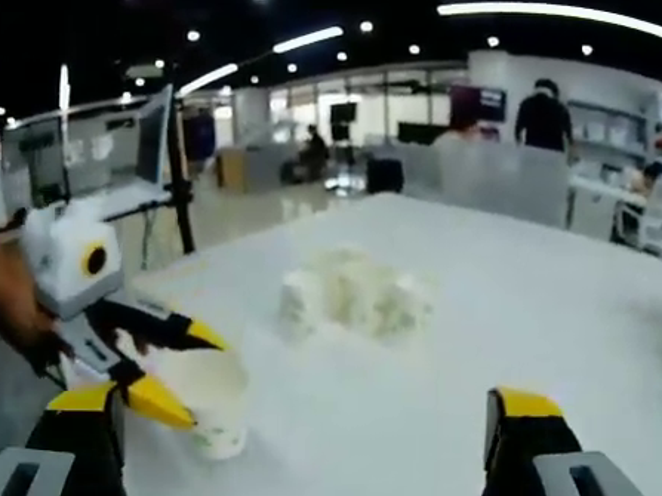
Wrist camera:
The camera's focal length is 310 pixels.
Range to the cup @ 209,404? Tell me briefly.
Looks like 0.18m.
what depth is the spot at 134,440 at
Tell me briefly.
Close to 0.22m.
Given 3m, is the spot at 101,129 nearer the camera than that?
No.
